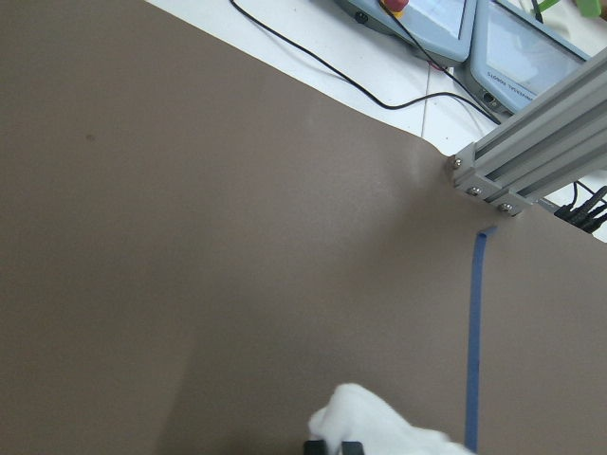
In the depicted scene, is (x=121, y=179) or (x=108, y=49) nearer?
(x=121, y=179)

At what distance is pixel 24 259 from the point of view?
210 millimetres

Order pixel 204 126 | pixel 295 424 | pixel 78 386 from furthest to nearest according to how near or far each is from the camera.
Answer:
pixel 204 126 > pixel 295 424 > pixel 78 386

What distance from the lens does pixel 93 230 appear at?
228mm

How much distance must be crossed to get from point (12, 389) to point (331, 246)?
18.2 cm

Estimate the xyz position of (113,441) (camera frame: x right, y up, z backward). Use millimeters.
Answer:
(-85, -95, -197)

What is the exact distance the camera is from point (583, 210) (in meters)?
0.500

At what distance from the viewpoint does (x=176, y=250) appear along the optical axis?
24.3 cm

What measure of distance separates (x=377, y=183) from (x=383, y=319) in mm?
101

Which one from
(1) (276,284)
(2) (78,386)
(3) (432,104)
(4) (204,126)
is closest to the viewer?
(2) (78,386)

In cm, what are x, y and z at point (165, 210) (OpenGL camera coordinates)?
(-7.8, 1.1, -24.9)

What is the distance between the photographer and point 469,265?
1.086ft

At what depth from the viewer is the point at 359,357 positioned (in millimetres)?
264

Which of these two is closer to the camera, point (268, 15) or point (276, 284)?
point (276, 284)

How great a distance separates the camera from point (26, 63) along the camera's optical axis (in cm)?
24.7

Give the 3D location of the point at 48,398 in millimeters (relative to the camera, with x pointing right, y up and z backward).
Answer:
(-112, -74, -193)

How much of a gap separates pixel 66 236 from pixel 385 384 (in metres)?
0.195

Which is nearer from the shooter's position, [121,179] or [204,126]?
[121,179]

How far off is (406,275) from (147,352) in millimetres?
173

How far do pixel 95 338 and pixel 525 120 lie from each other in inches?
11.68

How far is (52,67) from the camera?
253mm

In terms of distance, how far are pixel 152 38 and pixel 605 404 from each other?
1.390 feet

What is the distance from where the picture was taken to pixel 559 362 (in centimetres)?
33.2
